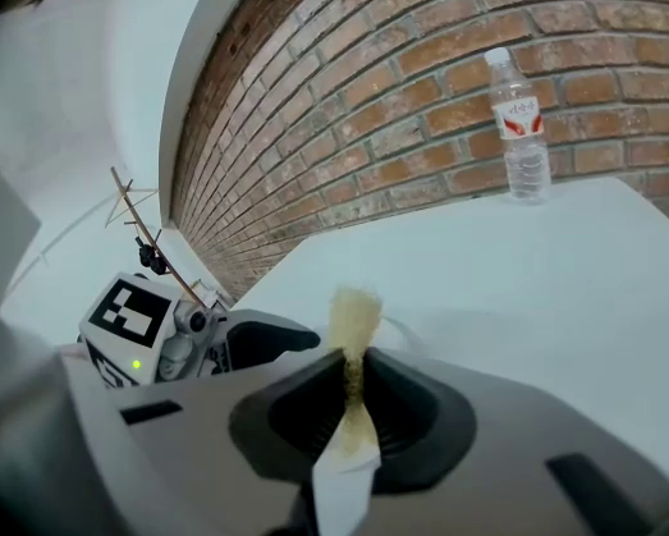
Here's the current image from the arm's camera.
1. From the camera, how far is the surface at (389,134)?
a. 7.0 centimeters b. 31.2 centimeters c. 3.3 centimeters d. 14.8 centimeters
b.
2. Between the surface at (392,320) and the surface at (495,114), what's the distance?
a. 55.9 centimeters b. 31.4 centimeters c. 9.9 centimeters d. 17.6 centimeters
b.
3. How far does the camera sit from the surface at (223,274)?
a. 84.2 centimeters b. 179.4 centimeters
b.
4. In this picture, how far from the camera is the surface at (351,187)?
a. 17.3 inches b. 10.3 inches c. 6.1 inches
a.
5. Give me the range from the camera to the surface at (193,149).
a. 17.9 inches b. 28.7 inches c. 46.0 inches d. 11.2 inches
b.
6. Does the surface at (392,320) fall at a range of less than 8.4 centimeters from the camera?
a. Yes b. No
b.
